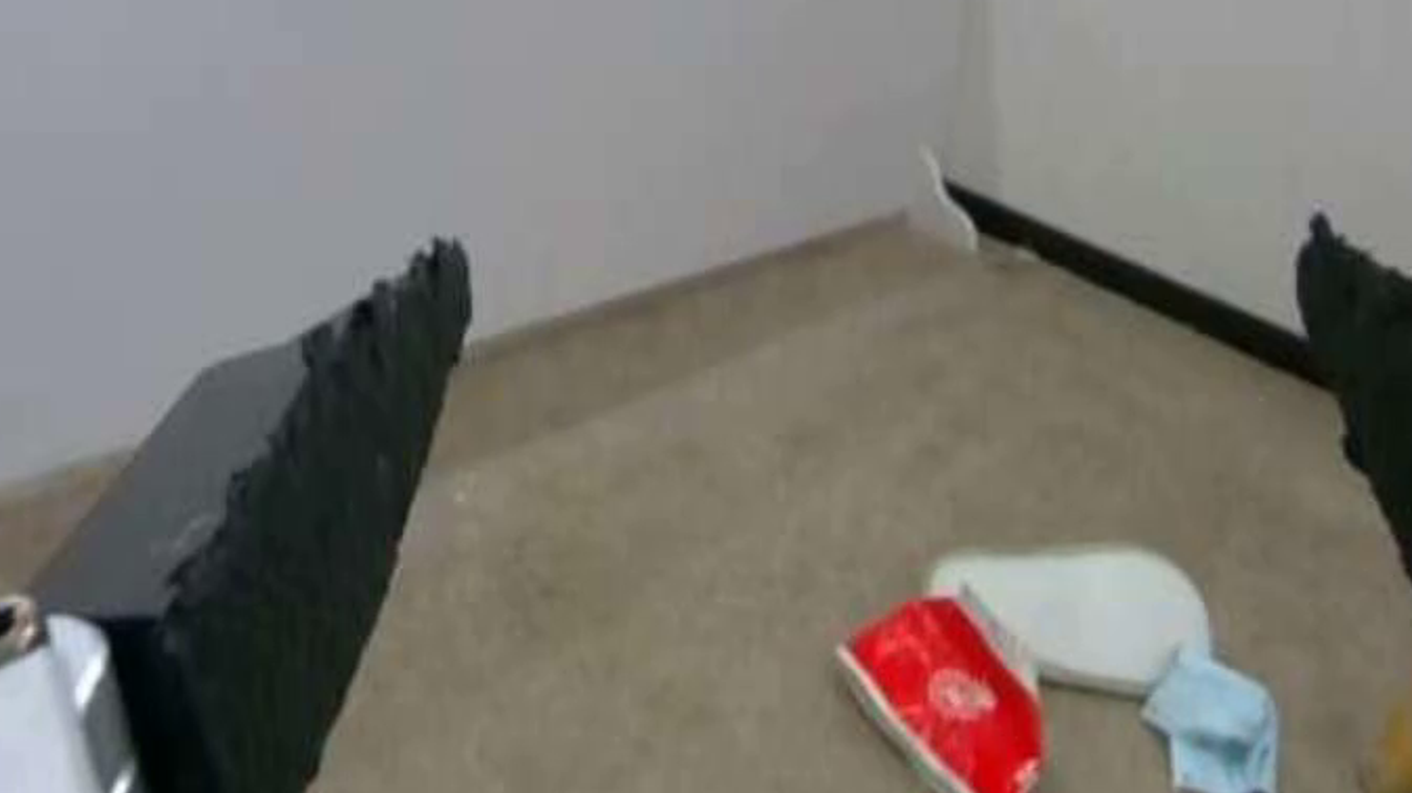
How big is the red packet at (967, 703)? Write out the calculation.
True size ≈ 10.5 cm
Edge pixels: (908, 754), (1026, 653)
Size in the image = √((1026 - 908)² + (754 - 653)²) = 155 px
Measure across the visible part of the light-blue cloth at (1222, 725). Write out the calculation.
True size ≈ 9.7 cm
Edge pixels: (1150, 723), (1278, 728)
Size in the image = √((1278 - 1150)² + (728 - 723)²) = 128 px
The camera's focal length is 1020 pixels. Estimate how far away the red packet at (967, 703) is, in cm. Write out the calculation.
Distance = focal length × true size / size in the image = 1020 × 10.5 / 155 = 69.1 cm
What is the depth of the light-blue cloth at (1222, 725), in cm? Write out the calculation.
Distance = focal length × true size / size in the image = 1020 × 9.7 / 128 = 77.3 cm
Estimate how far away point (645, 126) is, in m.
1.207
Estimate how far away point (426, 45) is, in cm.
95.0
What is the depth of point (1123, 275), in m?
1.651
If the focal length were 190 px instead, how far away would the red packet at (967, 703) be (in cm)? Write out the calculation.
Distance = focal length × true size / size in the image = 190 × 10.5 / 155 = 12.9 cm
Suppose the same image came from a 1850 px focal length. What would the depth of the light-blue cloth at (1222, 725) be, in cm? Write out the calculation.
Distance = focal length × true size / size in the image = 1850 × 9.7 / 128 = 140.2 cm
